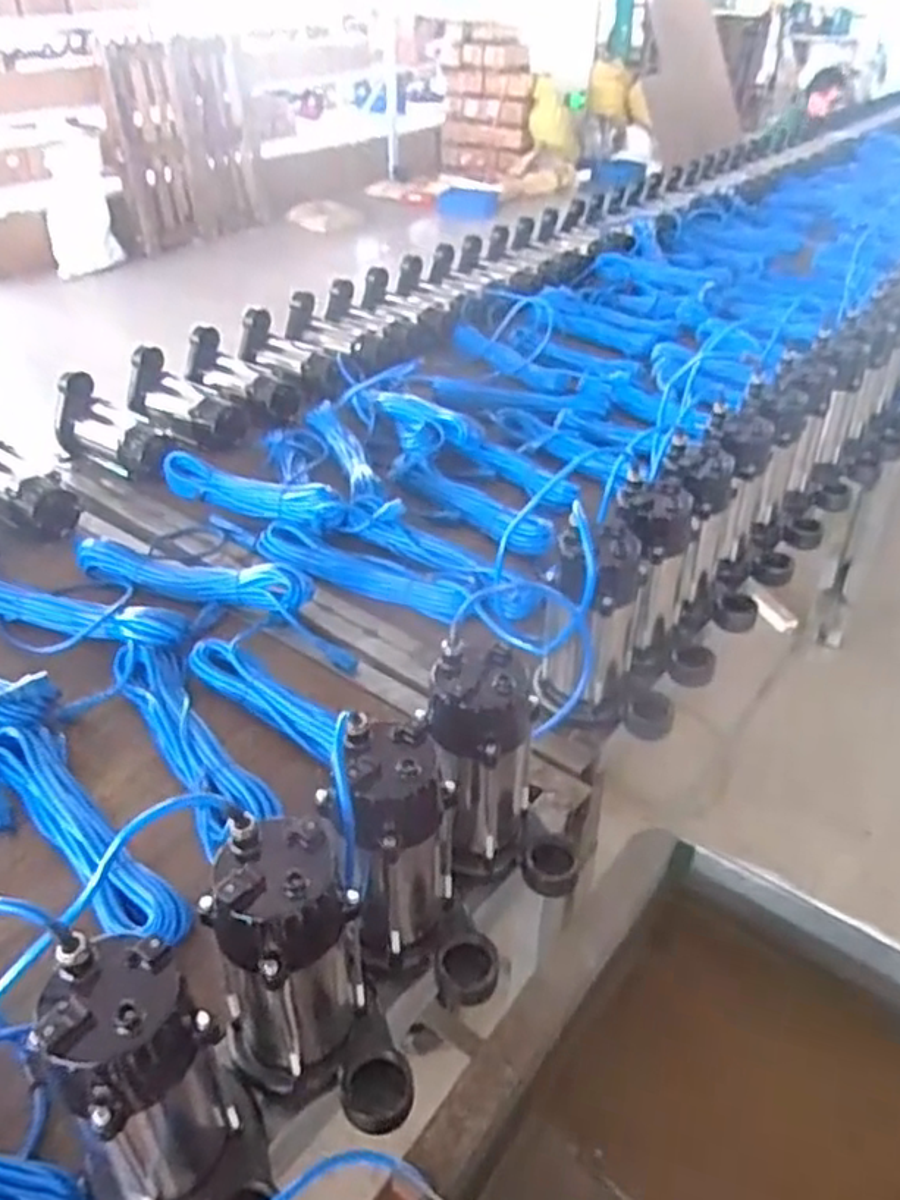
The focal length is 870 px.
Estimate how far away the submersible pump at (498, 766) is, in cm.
81.5
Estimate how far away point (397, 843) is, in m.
0.68
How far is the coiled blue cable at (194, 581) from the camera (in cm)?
123.0
